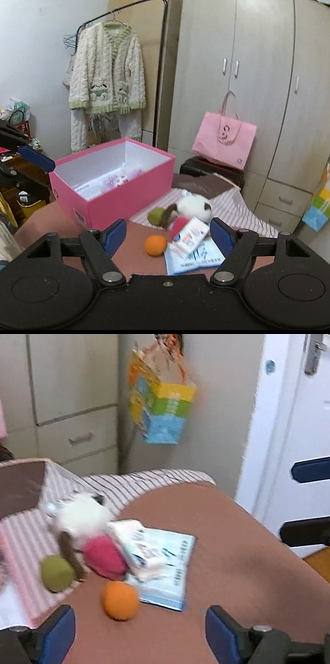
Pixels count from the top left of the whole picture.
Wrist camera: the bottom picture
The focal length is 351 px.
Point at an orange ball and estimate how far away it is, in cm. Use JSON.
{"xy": [120, 600], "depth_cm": 37.3}
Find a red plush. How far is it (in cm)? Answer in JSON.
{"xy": [104, 556], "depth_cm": 42.2}
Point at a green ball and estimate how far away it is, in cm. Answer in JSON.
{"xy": [56, 572], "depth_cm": 39.4}
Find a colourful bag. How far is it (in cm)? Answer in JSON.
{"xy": [163, 401], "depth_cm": 88.5}
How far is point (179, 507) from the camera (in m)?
0.56
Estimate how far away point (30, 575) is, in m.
0.43
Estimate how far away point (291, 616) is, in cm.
39.5
